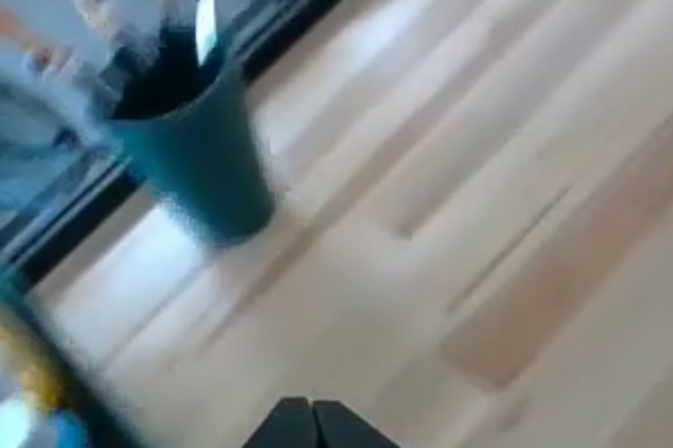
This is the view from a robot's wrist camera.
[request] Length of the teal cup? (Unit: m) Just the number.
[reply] 0.100
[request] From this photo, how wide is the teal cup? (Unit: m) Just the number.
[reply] 0.066
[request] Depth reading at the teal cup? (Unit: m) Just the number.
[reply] 0.346
